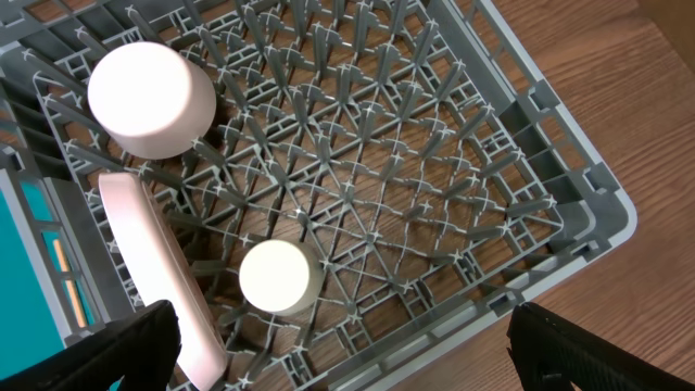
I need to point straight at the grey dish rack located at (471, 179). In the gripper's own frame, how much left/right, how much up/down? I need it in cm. 12.9 centimetres to the right / 6.7 centimetres down.
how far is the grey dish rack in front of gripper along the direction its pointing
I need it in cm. 26.6 centimetres.
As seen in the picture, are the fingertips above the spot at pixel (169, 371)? Yes.
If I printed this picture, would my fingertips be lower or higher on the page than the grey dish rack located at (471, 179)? Lower.
